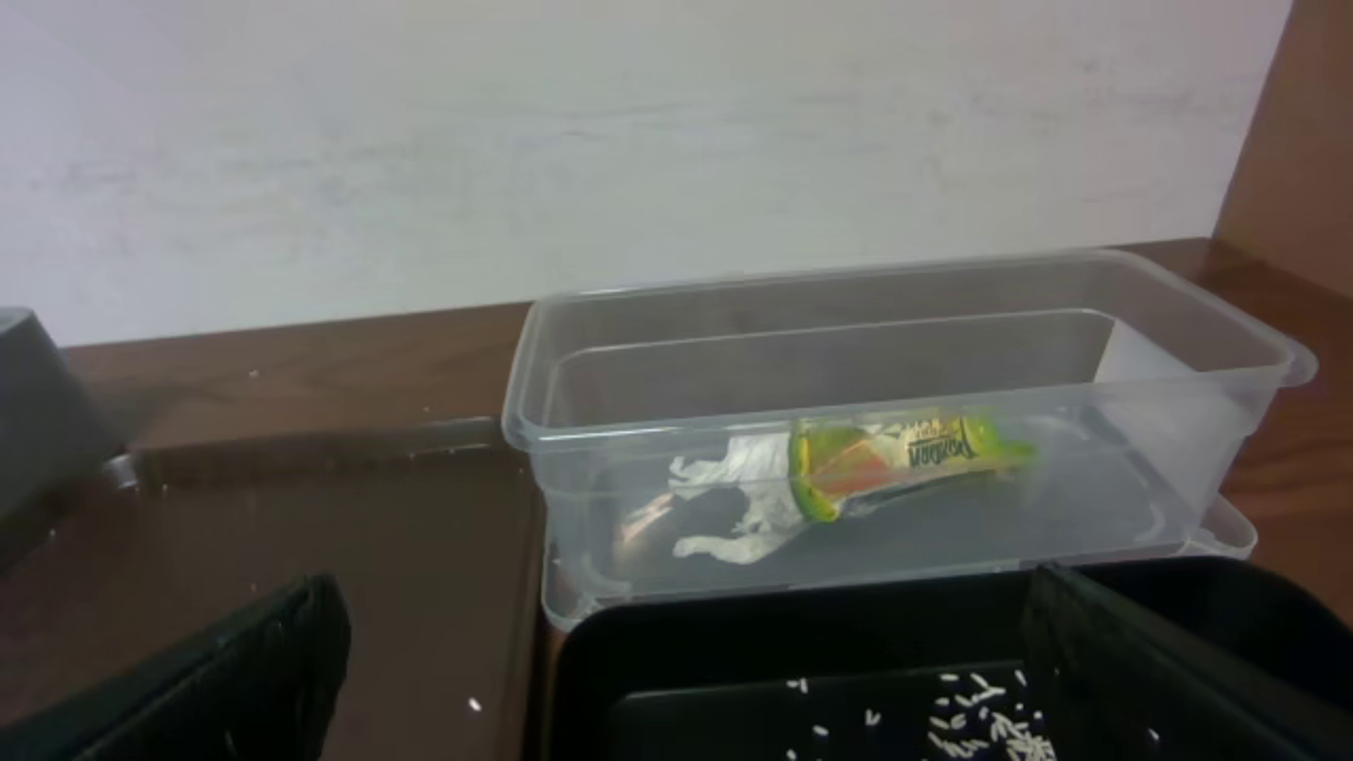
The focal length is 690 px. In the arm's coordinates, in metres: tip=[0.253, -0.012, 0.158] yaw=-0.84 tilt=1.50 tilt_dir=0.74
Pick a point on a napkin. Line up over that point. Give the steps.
Napkin: at (762, 483)
Going straight down, the gripper lands: below the image
Gap right in the image ≈ 0.026 m
Gap up in the image ≈ 0.155 m
Image right, in the arm's axes = (cos(yaw), sin(yaw)) = (cos(-0.84), sin(-0.84)) = (0.667, -0.745)
Image up, in the arm's axes = (-sin(yaw), cos(yaw)) = (0.745, 0.667)
Move = gap right × image right + gap up × image up = 0.026 × (0.667, -0.745) + 0.155 × (0.745, 0.667) = (0.133, 0.084) m
New position = tip + move = (0.253, -0.012) + (0.133, 0.084) = (0.386, 0.072) m
Length of the move = √(0.133² + 0.084²) = 0.157 m
Lined up before moving (within 0.02 m)? 0.157 ≥ 0.02, so no
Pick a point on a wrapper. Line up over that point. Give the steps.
Wrapper: at (910, 457)
Going straight down, the gripper lands: below the image
Gap right in the image ≈ 0.085 m
Gap up in the image ≈ 0.158 m
Image right, in the arm's axes = (cos(yaw), sin(yaw)) = (cos(-0.84), sin(-0.84)) = (0.667, -0.745)
Image up, in the arm's axes = (-sin(yaw), cos(yaw)) = (0.745, 0.667)
Move = gap right × image right + gap up × image up = 0.085 × (0.667, -0.745) + 0.158 × (0.745, 0.667) = (0.174, 0.042) m
New position = tip + move = (0.253, -0.012) + (0.174, 0.042) = (0.427, 0.030) m
Length of the move = √(0.174² + 0.042²) = 0.179 m
Lined up before moving (within 0.02 m)? 0.179 ≥ 0.02, so no
